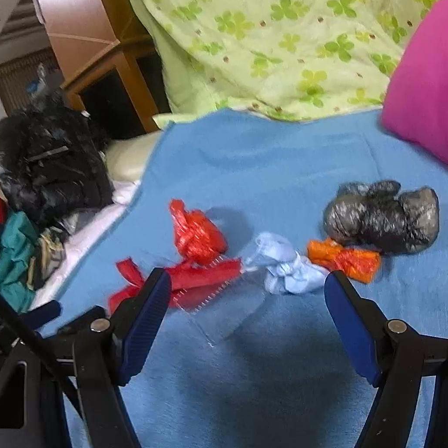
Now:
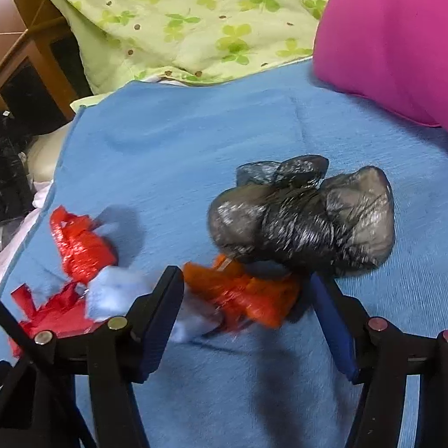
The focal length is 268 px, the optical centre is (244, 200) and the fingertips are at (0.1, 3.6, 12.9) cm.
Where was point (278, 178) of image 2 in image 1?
[370, 192]
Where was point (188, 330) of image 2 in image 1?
[311, 280]
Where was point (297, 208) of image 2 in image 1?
[385, 208]
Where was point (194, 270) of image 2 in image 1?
[317, 244]
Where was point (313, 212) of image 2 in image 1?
[395, 211]
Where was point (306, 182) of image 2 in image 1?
[388, 195]
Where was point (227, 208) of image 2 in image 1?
[342, 206]
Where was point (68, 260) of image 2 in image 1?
[187, 241]
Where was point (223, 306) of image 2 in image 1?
[335, 266]
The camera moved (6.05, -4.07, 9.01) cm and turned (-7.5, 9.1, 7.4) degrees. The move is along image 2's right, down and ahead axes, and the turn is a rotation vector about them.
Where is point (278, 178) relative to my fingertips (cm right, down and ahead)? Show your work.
Same point in image 1: (370, 192)
Lens distortion: too large to triangulate
Depth ≈ 16.6 cm
Right of the camera = (x − centre x) × depth ÷ focal length = (278 − 244) × 16.6 ÷ 268 = 2.1 cm
Down from the camera = (y − centre y) × depth ÷ focal length = (178 − 200) × 16.6 ÷ 268 = -1.4 cm
Offset = (right, down, depth) − fingertips = (2.1, -1.4, 16.6) − (0.1, 3.6, 12.9) = (2.0, -5.0, 3.7) cm
Would the fingertips close on that exact spot? no
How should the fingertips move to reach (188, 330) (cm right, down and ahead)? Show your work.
Same point in image 1: (311, 280)
Lens distortion: too large to triangulate
Depth ≈ 14.1 cm
Right of the camera ≈ -3.3 cm
Down from the camera ≈ 7.6 cm
Offset = (right, down, depth) − fingertips = (-3.3, 7.6, 14.1) − (0.1, 3.6, 12.9) = (-3.4, 4.0, 1.2) cm
Would the fingertips close on that exact spot? no
